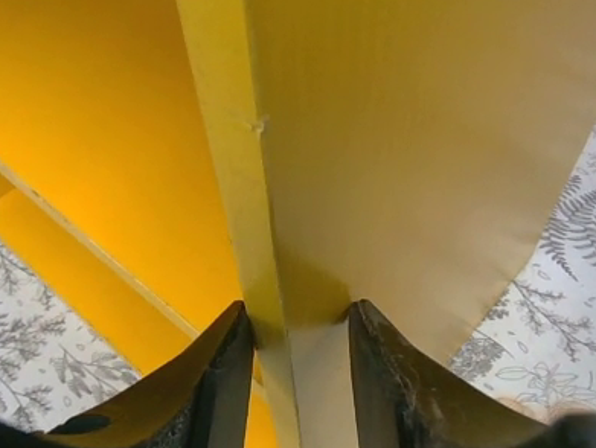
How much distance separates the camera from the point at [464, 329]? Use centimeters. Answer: 34.0
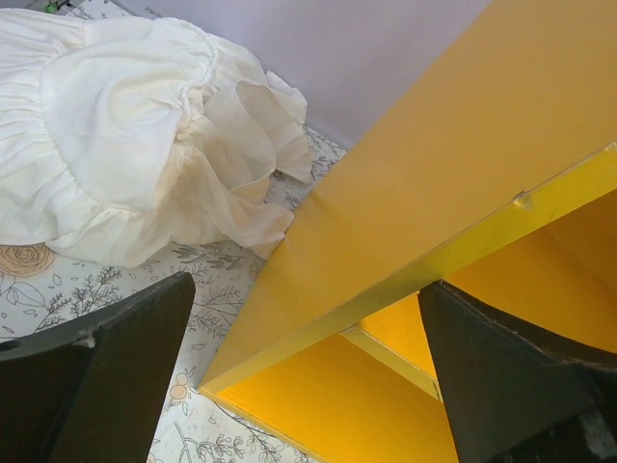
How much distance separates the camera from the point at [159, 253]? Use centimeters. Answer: 33.6
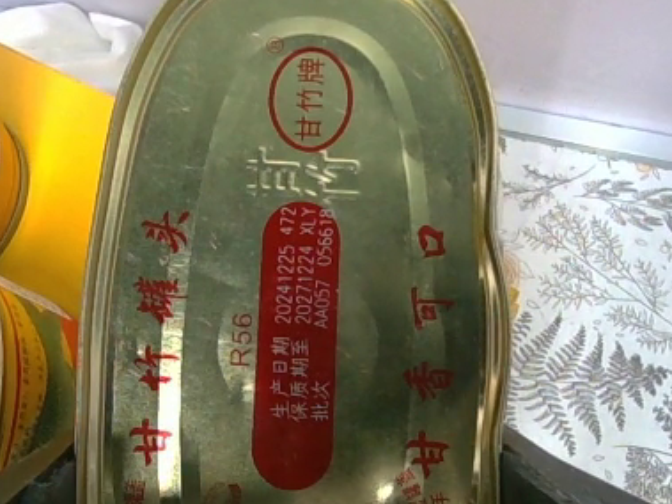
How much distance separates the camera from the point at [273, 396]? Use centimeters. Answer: 10.2
